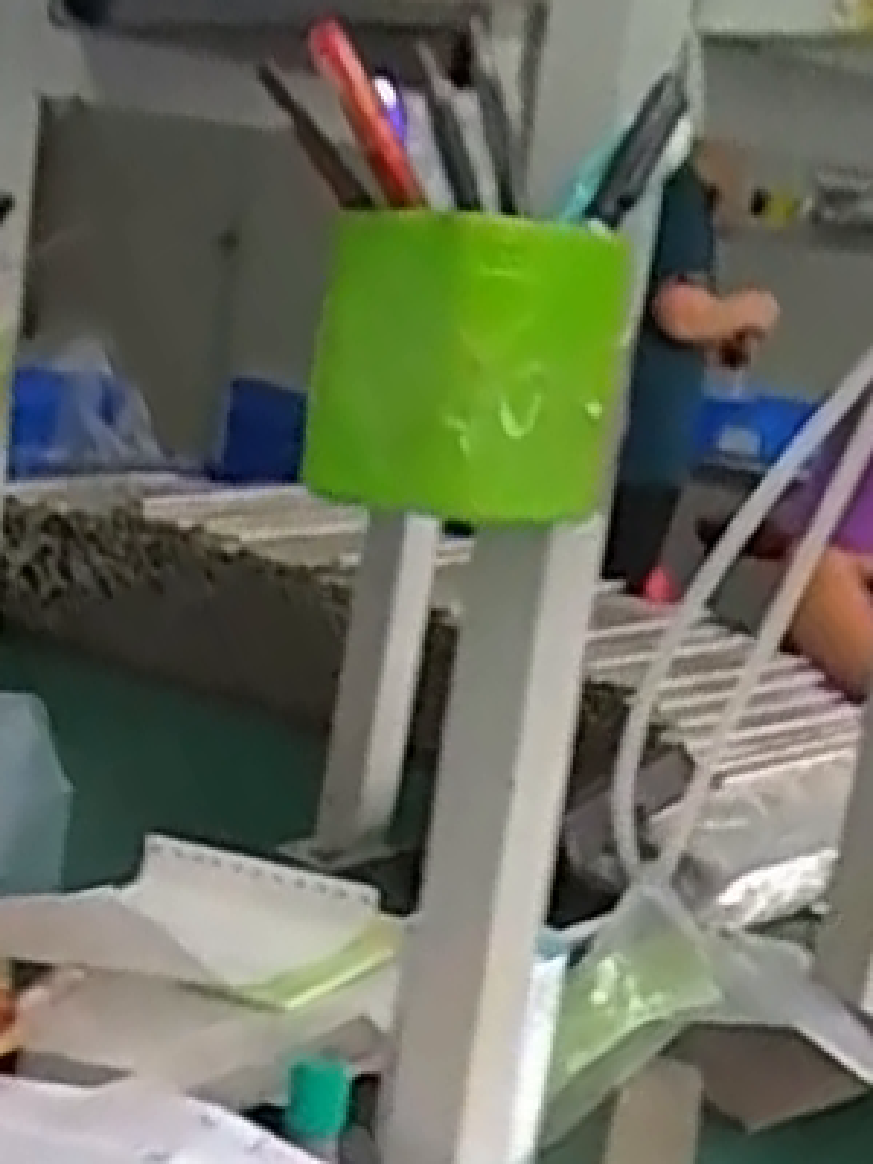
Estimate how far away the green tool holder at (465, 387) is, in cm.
53.1
